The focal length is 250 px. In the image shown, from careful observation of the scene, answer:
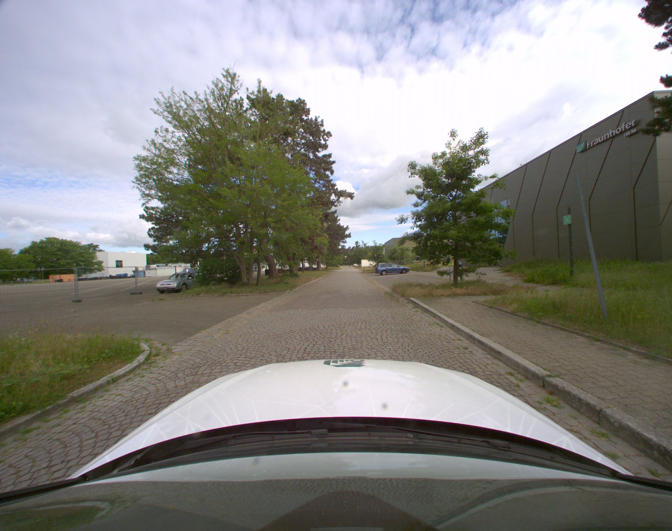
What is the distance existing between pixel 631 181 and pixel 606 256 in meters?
4.74

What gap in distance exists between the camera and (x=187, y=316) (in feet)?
28.7

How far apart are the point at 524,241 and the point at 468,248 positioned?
18.1 m

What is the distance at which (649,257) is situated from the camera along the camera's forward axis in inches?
571

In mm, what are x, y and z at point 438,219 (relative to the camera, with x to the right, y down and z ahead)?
(4623, -2089, 11850)

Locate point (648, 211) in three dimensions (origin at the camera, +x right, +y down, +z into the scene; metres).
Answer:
(17.70, -2.98, 14.47)

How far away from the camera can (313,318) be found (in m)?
7.30

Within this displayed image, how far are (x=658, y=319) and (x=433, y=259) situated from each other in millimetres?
9502

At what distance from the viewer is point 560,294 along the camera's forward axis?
6192mm

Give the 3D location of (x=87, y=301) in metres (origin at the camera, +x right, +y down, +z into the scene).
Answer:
(-15.02, 2.22, 14.91)

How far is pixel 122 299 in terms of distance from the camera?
51.0 ft

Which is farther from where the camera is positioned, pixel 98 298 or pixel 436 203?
pixel 98 298

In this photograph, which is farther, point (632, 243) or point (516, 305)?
point (632, 243)

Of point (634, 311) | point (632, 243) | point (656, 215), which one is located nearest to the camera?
point (634, 311)

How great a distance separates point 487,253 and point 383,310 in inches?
261

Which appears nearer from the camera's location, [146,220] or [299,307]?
[299,307]

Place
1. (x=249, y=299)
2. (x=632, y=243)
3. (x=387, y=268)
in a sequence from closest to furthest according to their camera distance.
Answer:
(x=249, y=299), (x=632, y=243), (x=387, y=268)

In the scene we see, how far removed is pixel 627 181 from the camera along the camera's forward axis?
15.4 metres

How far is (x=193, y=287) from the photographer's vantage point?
1752 cm

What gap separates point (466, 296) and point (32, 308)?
21089 mm

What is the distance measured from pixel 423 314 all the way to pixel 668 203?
1763 centimetres

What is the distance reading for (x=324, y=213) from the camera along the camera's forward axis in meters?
28.9

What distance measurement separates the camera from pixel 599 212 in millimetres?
17271
